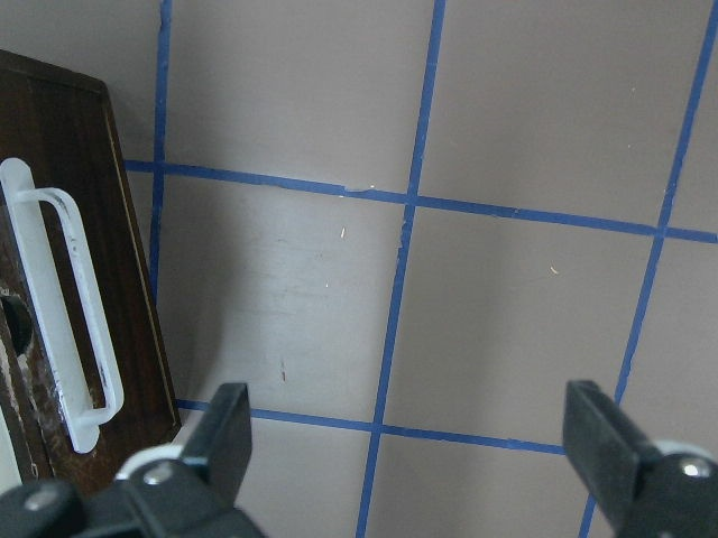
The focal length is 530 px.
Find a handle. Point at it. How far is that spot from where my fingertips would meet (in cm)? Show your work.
Where the fingertips would meet: pixel (405, 394), depth: about 15.9 cm
Handle: pixel (63, 360), depth: about 35.4 cm
Forward = object depth - fingertip depth = 35.4 - 15.9 = 19.5 cm
Right of the fingertips: about -21.7 cm
Down from the fingertips: about 2.5 cm
Straight-line distance = sqrt(forward^2 + right^2 + down^2) = sqrt(19.5^2 + (-21.7)^2 + 2.5^2) = 29.3 cm
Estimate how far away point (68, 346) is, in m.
0.360
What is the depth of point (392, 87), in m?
0.469
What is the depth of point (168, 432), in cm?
50.6
